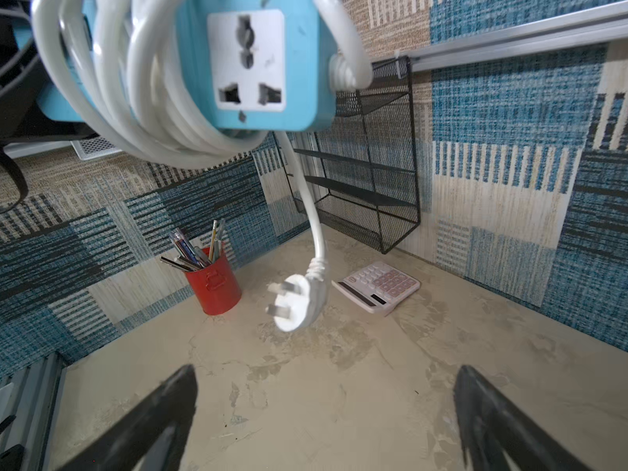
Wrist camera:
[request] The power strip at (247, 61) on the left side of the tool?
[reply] Yes
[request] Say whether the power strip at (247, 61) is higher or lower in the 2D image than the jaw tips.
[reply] Higher
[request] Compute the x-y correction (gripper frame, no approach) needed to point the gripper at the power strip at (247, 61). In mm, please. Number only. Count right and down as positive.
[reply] -35, -98
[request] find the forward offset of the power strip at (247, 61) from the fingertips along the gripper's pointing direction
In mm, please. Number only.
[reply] 68
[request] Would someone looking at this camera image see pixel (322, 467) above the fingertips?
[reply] No
